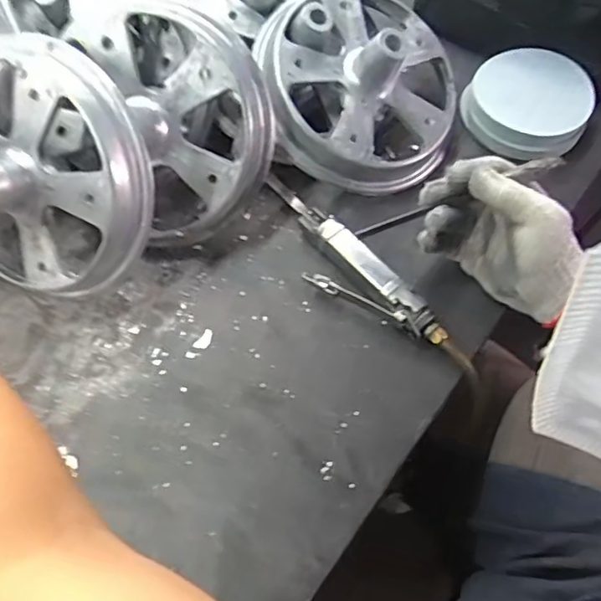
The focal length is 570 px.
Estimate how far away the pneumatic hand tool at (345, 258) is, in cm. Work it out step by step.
Edge pixels: (267, 176), (442, 341)
Real size parallel to the image plane ≈ 21.6 cm
Apparent size = √((442 − 267)² + (341 − 176)²) = 241 px
Distance = focal length × real size ÷ apparent size = 570 × 21.6 ÷ 241 = 51.1 cm
